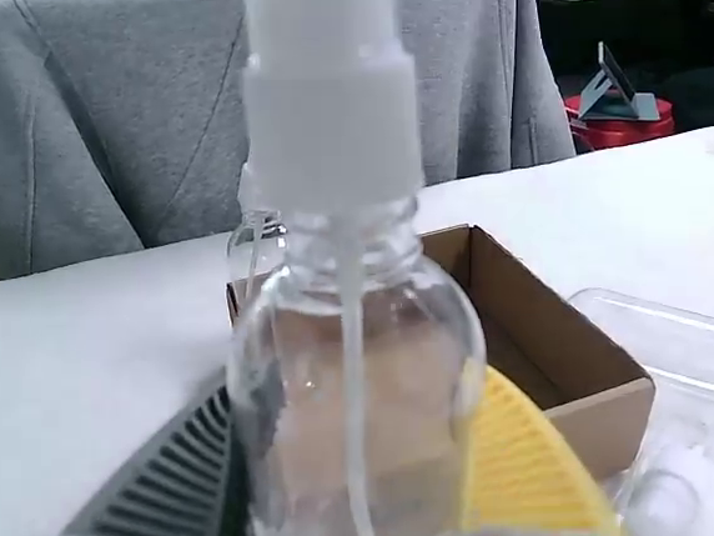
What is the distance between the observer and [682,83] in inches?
59.13

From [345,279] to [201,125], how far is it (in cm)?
40.1

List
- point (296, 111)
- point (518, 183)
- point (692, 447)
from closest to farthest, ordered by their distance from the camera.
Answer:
point (296, 111) → point (692, 447) → point (518, 183)

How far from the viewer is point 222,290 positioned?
398mm

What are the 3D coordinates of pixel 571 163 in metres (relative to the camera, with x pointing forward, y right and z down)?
(0.535, 0.201, -0.099)

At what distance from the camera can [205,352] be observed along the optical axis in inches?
13.49

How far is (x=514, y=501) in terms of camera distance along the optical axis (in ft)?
0.277

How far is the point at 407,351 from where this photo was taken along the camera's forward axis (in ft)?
0.292

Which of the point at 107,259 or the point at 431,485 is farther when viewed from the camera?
the point at 107,259

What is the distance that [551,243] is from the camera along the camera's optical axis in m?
0.417

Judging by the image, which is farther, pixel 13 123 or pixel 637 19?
pixel 637 19

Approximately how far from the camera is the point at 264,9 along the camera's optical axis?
7.1 cm

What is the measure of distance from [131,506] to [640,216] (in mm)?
443

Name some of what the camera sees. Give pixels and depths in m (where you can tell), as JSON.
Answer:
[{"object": "cardboard box", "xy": [566, 347], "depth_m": 0.277}, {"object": "grey-covered chair", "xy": [129, 123], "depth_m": 0.438}, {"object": "clear bottle", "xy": [353, 396]}]

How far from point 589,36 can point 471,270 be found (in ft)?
5.830

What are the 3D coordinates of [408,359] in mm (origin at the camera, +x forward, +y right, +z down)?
(89, 8, 14)

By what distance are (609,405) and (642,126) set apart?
4.442 feet

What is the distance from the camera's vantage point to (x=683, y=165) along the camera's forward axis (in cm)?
51.0
